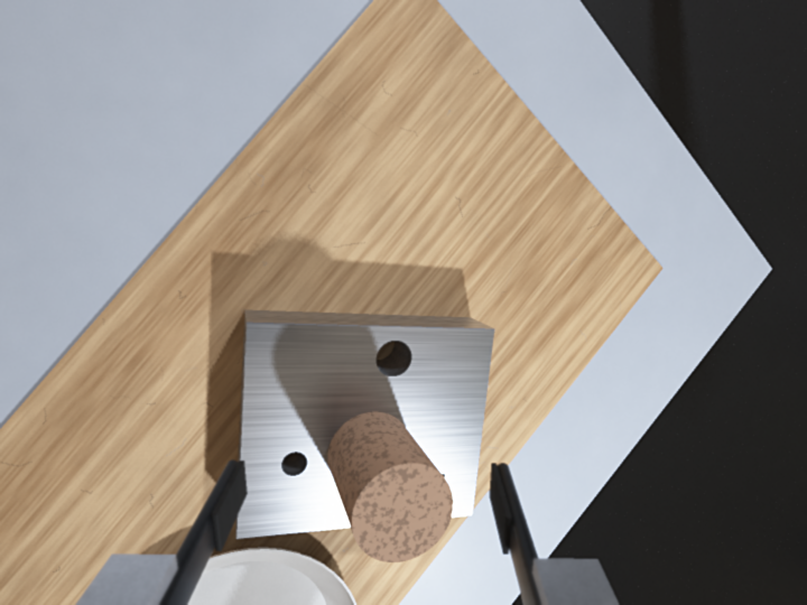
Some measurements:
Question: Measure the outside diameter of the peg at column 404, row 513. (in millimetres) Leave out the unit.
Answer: 51

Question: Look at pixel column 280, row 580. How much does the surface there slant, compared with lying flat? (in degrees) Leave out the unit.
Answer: 0

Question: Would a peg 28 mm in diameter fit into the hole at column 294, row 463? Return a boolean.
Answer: false

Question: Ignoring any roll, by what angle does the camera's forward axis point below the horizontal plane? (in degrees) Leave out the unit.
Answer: 69

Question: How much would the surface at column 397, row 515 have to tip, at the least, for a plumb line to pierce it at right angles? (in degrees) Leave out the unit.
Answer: 0

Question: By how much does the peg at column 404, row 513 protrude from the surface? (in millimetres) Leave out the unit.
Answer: 65

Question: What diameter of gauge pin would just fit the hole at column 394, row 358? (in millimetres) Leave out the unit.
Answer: 22

